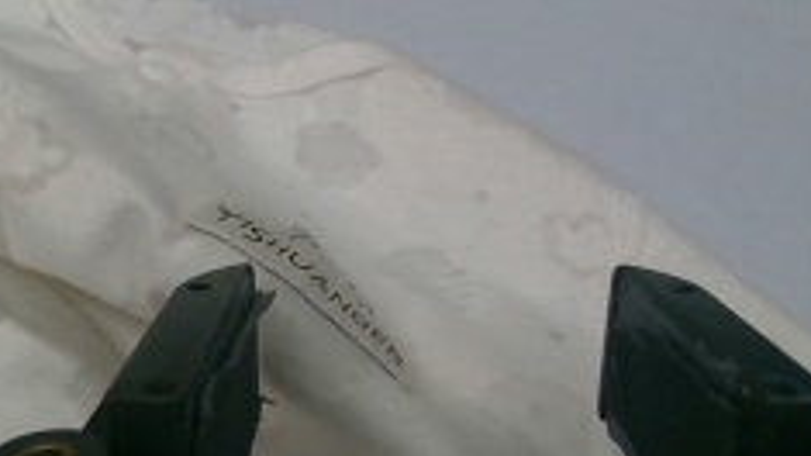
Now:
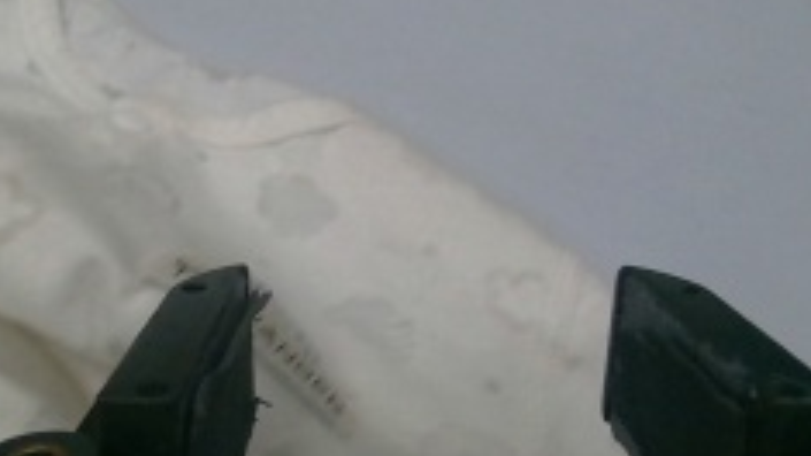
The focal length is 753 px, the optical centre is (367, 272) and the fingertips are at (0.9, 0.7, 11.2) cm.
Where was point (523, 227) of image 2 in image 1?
[579, 168]
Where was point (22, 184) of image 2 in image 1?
[50, 129]
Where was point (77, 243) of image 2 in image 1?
[112, 189]
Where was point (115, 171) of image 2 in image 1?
[145, 120]
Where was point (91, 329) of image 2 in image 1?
[131, 281]
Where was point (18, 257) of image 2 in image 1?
[51, 206]
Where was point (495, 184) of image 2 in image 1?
[546, 125]
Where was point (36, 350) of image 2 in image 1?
[72, 308]
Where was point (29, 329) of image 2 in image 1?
[64, 284]
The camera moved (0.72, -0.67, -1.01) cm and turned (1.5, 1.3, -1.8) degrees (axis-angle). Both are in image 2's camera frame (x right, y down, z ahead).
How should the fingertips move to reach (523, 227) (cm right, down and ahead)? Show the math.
In image 1: (579, 168)
Lens distortion: small
Corrected for the turn = (579, 168) rotated by (-1.5, -1.3, 1.8) degrees = (563, 195)
Disparity in x = 563 − 523 = 40 px
Pixels from centre = 563 − 367 = 196 px
Depth = (focal length × move right − pixels from centre × move ahead) ÷ disparity = (753 × 0.72 − 196 × (-1.01)) ÷ 40 = (542.16 − (-197.96)) ÷ 40 = 740.12 ÷ 40 = 18.5 cm
Right of the camera = (x − centre x) × depth ÷ focal length = (523 − 367) × 18.5 ÷ 753 = 3.8 cm
Down from the camera = (y − centre y) × depth ÷ focal length = (227 − 272) × 18.5 ÷ 753 = -1.1 cm
From the fingertips = (right, down, depth) − fingertips = (3.8, -1.1, 18.5) − (0.9, 0.7, 11.2) = (2.9, -1.8, 7.3) cm
Between the fingers? no
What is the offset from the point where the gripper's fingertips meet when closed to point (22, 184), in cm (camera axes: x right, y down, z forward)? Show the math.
In image 1: (50, 129)
Lens distortion: small
Corrected for the turn = (50, 129) rotated by (-1.5, -1.3, 1.8) degrees = (36, 138)
Disparity in y = 138 − 184 = -46 px
Pixels from centre = 138 − 272 = -134 px
Depth = (focal length × move down − pixels from centre × move ahead) ÷ disparity = (753 × (-0.67) − (-134) × (-1.01)) ÷ (-46) = (-504.51 − 135.34) ÷ (-46) = -639.85 ÷ (-46) = 13.9 cm
Right of the camera = (x − centre x) × depth ÷ focal length = (22 − 367) × 13.9 ÷ 753 = -6.4 cm
Down from the camera = (y − centre y) × depth ÷ focal length = (184 − 272) × 13.9 ÷ 753 = -1.6 cm
From the fingertips = (right, down, depth) − fingertips = (-6.4, -1.6, 13.9) − (0.9, 0.7, 11.2) = (-7.3, -2.3, 2.7) cm
Between the fingers? no
